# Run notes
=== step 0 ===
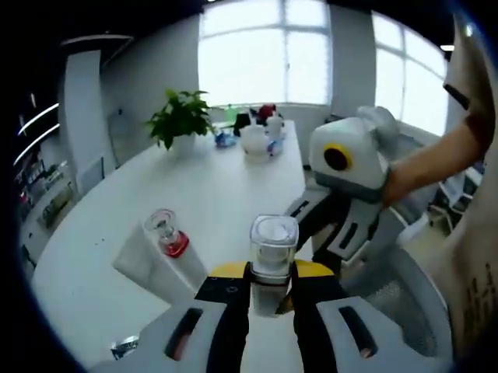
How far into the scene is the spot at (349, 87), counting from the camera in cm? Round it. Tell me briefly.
I'd say 154 cm.
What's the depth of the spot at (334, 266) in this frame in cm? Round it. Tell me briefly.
Its depth is about 12 cm.
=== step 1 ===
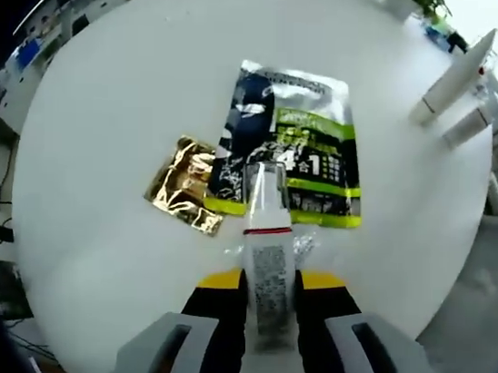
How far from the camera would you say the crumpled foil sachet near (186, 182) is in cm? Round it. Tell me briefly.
It's roughly 14 cm from the lens.
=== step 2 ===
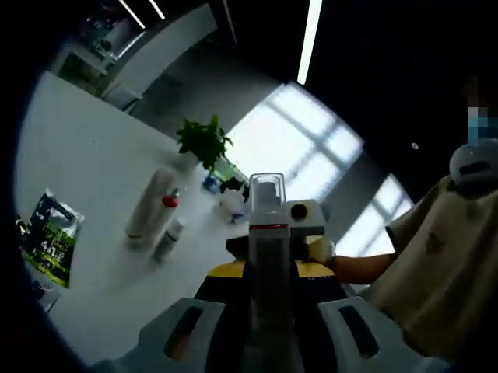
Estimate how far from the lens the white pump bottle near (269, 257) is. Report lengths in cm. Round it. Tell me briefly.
Its depth is about 11 cm.
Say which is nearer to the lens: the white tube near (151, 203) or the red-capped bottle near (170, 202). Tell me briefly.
The closer one is the white tube.
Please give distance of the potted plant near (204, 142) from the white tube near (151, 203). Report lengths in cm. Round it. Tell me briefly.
Best guess: 76 cm.
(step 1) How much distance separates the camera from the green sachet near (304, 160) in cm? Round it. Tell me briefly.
The camera is 15 cm from the green sachet near (304, 160).
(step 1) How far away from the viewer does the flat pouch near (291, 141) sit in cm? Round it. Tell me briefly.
It's 15 cm away.
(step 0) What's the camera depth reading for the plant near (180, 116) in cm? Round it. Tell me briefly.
Estimated at 67 cm.
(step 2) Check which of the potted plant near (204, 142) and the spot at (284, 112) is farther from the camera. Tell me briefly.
Farther: the spot at (284, 112)
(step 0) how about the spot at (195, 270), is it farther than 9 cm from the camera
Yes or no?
yes
